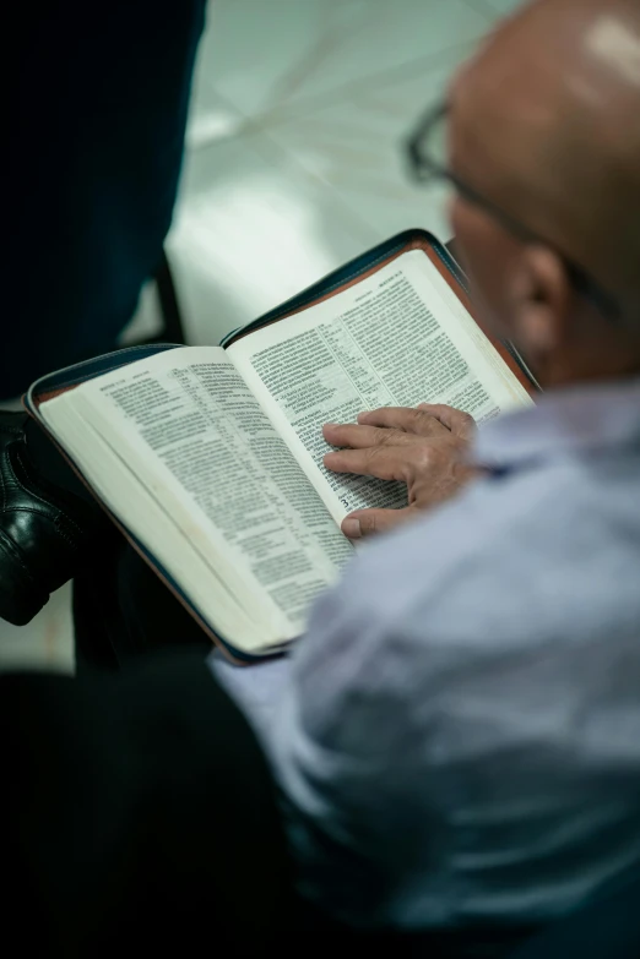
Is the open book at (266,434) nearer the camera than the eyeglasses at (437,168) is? No.
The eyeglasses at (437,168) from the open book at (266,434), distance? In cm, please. 25.8 cm.
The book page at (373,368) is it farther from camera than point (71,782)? Yes.
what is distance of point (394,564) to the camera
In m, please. 0.610 m.
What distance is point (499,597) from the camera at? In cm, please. 59.6 cm.
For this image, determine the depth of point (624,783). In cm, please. 63.5 cm.
